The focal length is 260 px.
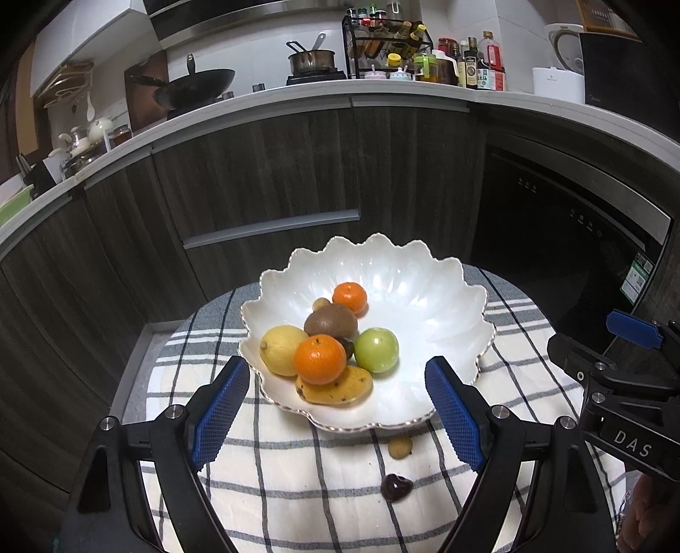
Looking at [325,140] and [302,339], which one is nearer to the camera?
[302,339]

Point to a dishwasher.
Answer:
(565, 238)

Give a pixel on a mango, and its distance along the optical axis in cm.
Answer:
(340, 388), 23.1 cm

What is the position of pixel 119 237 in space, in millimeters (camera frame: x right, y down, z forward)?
(-791, -188, 691)

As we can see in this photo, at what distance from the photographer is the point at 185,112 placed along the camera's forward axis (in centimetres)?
66.7

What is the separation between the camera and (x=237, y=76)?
33.23 inches

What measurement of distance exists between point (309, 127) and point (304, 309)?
1.694 feet

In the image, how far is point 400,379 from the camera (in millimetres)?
272

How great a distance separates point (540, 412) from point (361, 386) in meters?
0.219

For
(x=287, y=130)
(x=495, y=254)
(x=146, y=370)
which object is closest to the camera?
(x=287, y=130)

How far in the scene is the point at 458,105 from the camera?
0.566 m

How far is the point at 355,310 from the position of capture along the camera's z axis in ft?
1.116

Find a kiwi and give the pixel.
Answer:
(330, 321)

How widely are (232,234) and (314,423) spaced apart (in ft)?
2.339

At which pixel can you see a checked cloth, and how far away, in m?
(276, 467), 0.210 m

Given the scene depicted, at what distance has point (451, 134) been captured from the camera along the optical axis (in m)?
0.625

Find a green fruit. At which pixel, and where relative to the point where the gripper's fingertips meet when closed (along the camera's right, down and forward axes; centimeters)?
[376, 349], offset (4.1, 2.7, 12.8)

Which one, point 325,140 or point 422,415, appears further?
point 325,140

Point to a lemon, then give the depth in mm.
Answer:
(280, 349), 244 mm

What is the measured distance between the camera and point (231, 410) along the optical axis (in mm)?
90

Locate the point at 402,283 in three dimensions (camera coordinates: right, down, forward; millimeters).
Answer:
(95, -7, 371)

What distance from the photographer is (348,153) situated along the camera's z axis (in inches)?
25.82

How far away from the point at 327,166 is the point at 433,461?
2.320 ft
